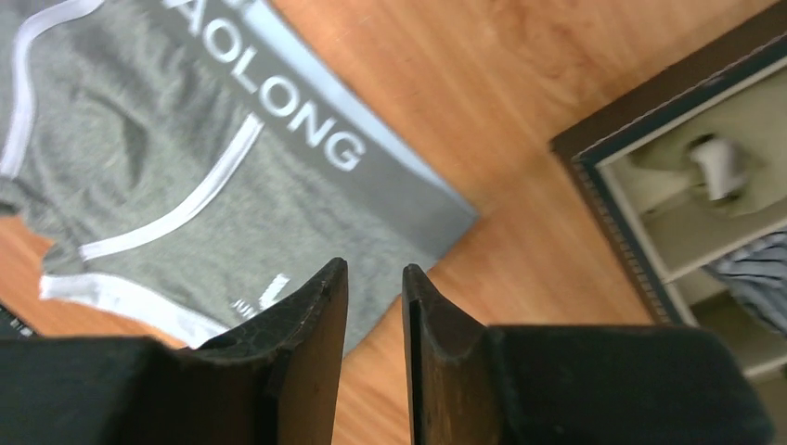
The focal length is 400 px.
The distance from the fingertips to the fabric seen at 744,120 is fourteen centimetres.
